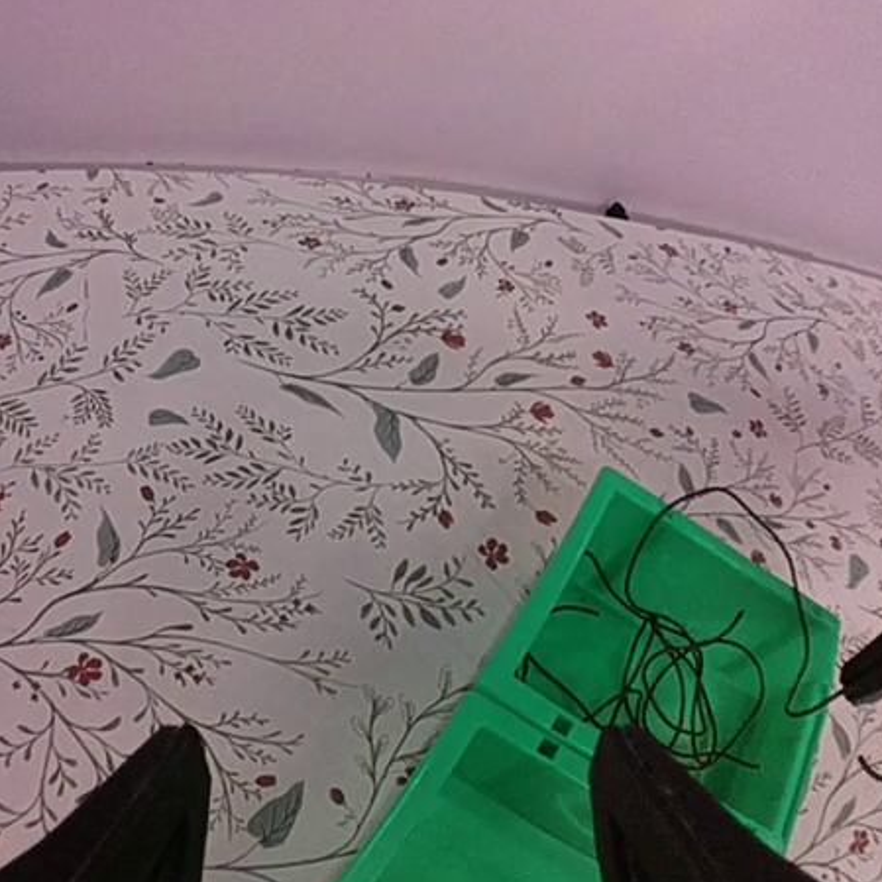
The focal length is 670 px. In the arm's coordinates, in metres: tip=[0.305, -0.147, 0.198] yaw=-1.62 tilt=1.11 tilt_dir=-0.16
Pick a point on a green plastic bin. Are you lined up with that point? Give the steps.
Green plastic bin: at (690, 578)
Spot straight below the gripper: (309, 822)
Error right in the image ≈ 0.165 m
Error up in the image ≈ 0.099 m
Image right, in the arm's axes = (cos(yaw), sin(yaw)) = (cos(-1.62), sin(-1.62)) = (-0.049, -0.999)
Image up, in the arm's axes = (-sin(yaw), cos(yaw)) = (0.999, -0.049)
Move = error right × image right + error up × image up = 0.165 × (-0.049, -0.999) + 0.099 × (0.999, -0.049) = (0.091, -0.170) m
Goal = tip + move = (0.305, -0.147) + (0.091, -0.170) = (0.396, -0.317) m
Length of the move = √(0.091² + (-0.170)²) = 0.193 m
Lined up (within 0.02 m)? 0.193 ≥ 0.02, so no
